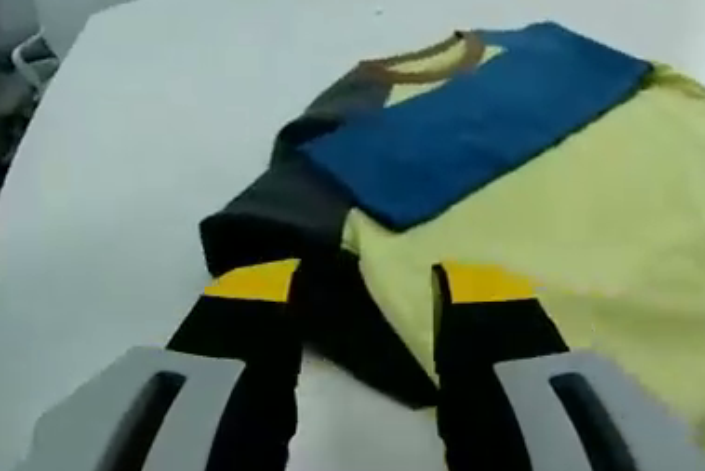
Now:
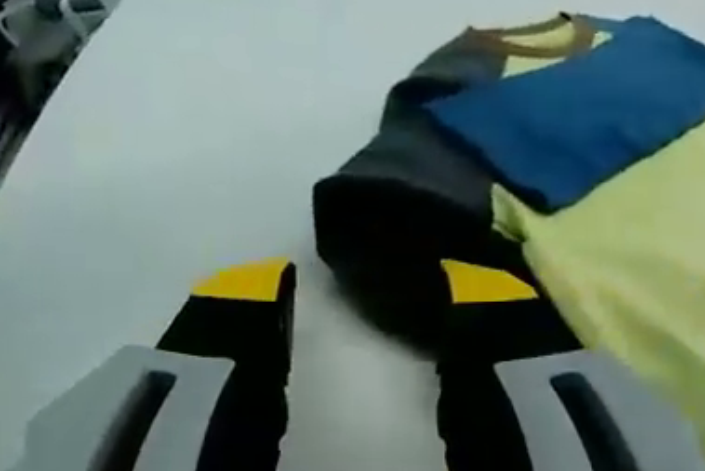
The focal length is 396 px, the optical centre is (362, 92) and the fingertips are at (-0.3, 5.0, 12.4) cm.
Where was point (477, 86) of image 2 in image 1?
[354, 121]
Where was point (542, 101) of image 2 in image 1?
[414, 127]
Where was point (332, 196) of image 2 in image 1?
[213, 232]
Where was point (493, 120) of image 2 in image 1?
[361, 152]
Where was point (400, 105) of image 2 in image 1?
[286, 147]
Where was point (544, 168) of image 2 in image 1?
[401, 191]
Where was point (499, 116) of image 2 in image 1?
[367, 148]
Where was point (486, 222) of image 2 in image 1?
[336, 245]
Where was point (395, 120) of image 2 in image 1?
[281, 160]
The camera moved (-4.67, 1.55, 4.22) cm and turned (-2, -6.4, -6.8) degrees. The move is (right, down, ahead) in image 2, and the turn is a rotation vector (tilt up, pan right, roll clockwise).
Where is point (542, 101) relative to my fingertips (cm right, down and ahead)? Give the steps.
In image 1: (414, 127)
Lens distortion: too large to triangulate
Estimated depth: about 22.0 cm
Right of the camera: about 10.8 cm
Down from the camera: about 0.5 cm
From the fingertips = (right, down, depth) - fingertips = (10.8, 0.5, 22.0) - (-0.3, 5.0, 12.4) = (11.1, -4.5, 9.6) cm
Between the fingers? no
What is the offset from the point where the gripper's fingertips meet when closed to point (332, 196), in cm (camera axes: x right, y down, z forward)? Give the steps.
In image 1: (213, 232)
Lens distortion: too large to triangulate
Estimated depth: about 13.7 cm
Right of the camera = (x - centre x) * depth / focal length = (332 - 362) * 13.7 / 396 = -1.0 cm
Down from the camera = (y - centre y) * depth / focal length = (196 - 92) * 13.7 / 396 = 3.6 cm
From the fingertips = (right, down, depth) - fingertips = (-1.0, 3.6, 13.7) - (-0.3, 5.0, 12.4) = (-0.7, -1.4, 1.3) cm
Between the fingers? maybe
